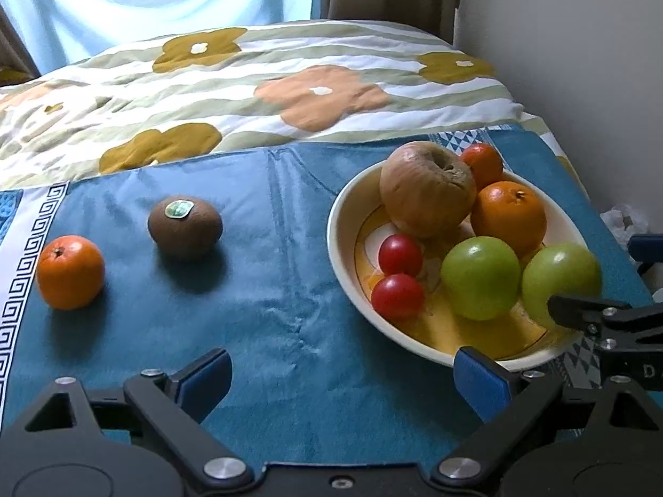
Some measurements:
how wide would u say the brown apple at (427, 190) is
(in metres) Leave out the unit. 0.070
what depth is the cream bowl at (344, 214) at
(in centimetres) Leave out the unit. 28.8
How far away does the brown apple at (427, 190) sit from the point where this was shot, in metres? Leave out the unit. 0.262
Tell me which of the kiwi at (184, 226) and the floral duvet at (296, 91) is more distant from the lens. floral duvet
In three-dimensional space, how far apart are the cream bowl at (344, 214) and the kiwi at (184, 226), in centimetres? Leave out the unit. 11.6
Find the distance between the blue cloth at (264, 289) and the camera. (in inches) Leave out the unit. 10.9
